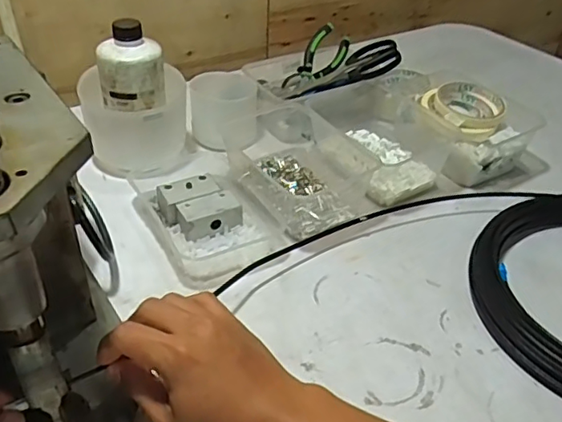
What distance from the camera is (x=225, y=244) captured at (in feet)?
1.928

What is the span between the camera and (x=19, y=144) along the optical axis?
310mm

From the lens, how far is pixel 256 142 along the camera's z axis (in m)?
0.758

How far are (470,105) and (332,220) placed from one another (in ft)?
0.871

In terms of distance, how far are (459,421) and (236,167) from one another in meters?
0.360

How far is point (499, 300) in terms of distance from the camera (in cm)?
49.2

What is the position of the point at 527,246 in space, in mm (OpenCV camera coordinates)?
(253, 37, 583)

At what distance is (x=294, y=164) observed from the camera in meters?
0.693

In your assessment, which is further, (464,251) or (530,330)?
(464,251)

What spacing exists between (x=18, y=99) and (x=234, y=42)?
72.4 cm

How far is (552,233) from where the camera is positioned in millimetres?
606

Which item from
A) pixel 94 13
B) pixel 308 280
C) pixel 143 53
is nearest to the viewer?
pixel 308 280

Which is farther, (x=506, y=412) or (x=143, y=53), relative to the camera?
(x=143, y=53)

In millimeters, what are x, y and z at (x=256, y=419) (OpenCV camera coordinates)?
(-15, 130, 353)

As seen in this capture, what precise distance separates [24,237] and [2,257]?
1.3 centimetres

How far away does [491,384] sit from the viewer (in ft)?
1.494

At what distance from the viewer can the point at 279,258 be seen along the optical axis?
57.7cm

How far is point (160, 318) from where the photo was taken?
0.382 meters

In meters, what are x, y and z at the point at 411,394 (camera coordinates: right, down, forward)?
(0.104, 0.146, 0.452)

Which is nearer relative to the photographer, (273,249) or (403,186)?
(273,249)

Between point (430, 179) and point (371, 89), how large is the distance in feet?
0.555

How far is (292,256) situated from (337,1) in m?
0.720

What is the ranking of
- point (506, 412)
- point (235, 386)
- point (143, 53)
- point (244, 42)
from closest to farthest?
1. point (235, 386)
2. point (506, 412)
3. point (143, 53)
4. point (244, 42)
